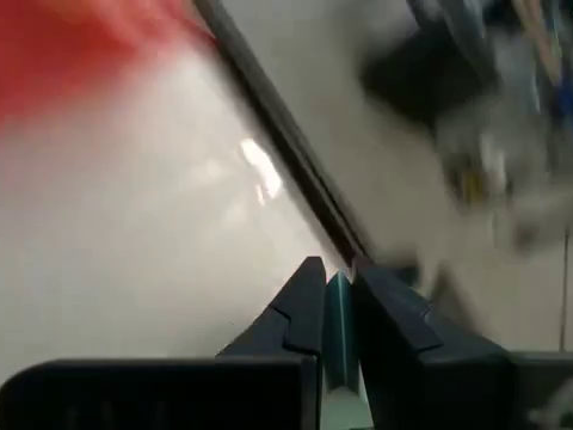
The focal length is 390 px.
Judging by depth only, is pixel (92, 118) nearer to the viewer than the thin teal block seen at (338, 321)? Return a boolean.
False
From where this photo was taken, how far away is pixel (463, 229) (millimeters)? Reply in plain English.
Measured from the camera, pixel (463, 229) is 2600 millimeters away.
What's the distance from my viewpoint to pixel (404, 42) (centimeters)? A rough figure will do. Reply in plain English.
From the viewpoint of this photo, pixel (404, 42) is 221 centimeters away.
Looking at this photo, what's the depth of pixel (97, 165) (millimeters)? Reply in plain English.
The range from the camera to pixel (97, 165) is 239 millimeters.
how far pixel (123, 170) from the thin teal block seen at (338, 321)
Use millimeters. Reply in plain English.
The vector from pixel (123, 170) to the thin teal block seen at (338, 321) has a length of 202 millimeters.
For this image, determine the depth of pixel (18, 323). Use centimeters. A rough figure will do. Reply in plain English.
Pixel (18, 323) sits 19 centimeters from the camera.
